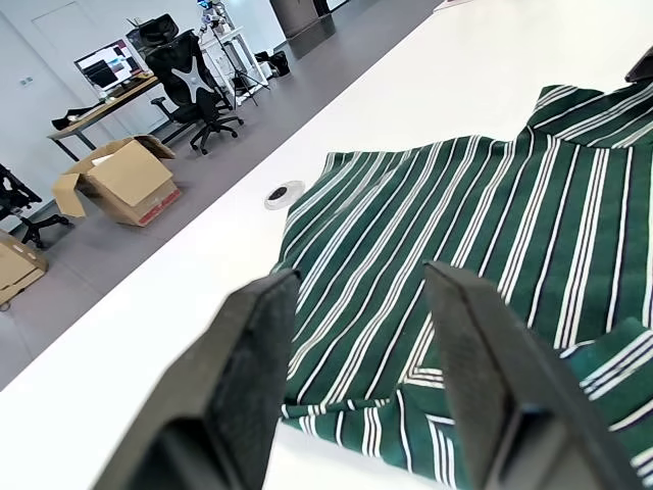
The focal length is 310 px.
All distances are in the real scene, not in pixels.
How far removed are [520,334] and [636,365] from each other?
0.148m

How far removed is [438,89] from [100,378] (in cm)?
56.7

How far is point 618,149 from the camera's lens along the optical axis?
25.5 centimetres

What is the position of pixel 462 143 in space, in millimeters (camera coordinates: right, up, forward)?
(135, 128, 338)

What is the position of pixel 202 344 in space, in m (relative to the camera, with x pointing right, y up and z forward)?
(-0.027, -0.017, 0.062)

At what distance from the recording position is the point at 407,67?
593 millimetres

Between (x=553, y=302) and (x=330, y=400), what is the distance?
151 mm

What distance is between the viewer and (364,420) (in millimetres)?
173

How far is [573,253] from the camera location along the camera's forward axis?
0.678 ft

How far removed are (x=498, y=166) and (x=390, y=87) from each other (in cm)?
34.6

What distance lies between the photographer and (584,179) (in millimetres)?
247

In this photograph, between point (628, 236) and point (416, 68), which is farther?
point (416, 68)

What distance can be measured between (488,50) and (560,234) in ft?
1.498

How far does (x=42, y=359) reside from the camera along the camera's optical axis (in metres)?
0.342

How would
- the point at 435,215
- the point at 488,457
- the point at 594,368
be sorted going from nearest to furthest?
the point at 488,457
the point at 594,368
the point at 435,215

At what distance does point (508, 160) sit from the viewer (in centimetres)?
29.8

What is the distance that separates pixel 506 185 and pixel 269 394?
0.907 ft

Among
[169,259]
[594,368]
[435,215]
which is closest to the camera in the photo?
[594,368]

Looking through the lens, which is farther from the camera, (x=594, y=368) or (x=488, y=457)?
(x=594, y=368)

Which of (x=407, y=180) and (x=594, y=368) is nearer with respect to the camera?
(x=594, y=368)

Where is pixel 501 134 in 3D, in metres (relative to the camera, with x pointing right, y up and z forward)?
(0.180, 0.141, 0.344)

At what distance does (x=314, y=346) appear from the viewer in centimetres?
22.7

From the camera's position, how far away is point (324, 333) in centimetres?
23.3
